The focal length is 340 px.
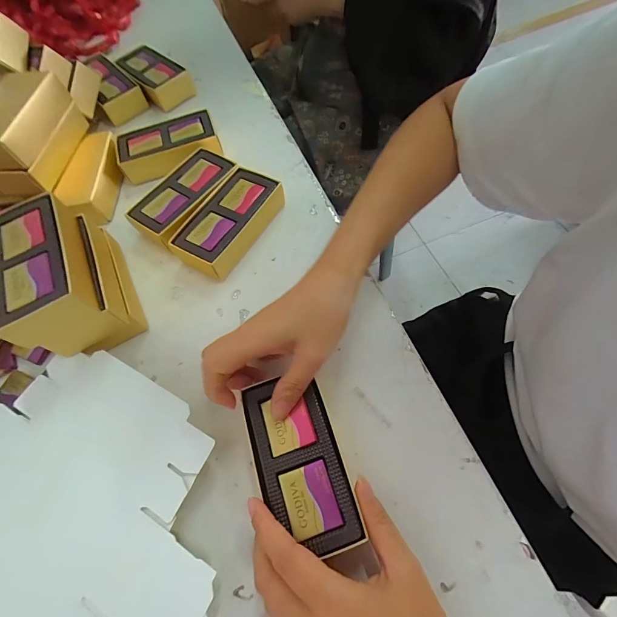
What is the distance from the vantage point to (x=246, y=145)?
0.41m

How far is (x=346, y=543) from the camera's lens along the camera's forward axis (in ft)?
0.66

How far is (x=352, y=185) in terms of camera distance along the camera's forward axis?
0.75 meters

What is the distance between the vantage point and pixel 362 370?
0.914 ft

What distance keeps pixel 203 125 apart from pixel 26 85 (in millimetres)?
179

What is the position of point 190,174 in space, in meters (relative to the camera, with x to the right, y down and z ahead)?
(-0.127, -0.144, 0.361)

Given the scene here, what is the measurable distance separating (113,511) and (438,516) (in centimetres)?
21.9

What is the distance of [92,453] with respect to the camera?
0.802 feet

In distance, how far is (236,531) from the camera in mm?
237

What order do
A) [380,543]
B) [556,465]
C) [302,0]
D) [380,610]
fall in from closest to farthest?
[380,610] < [380,543] < [556,465] < [302,0]

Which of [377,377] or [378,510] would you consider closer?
[378,510]

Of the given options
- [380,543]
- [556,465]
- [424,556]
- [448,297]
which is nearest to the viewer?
[380,543]

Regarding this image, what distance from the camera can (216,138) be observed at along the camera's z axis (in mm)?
384

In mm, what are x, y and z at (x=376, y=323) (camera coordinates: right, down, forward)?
(59, 13, 294)

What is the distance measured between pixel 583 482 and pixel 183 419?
0.29 metres

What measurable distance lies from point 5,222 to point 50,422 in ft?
0.52

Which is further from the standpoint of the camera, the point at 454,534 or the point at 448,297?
the point at 448,297

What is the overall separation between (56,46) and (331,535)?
2.538ft

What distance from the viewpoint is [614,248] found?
0.678 ft

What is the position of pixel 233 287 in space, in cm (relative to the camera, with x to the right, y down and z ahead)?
(-7.2, -2.0, 32.6)

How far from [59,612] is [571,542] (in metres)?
0.42

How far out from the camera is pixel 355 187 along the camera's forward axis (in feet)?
2.47

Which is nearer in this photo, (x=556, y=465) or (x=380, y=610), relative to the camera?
(x=380, y=610)
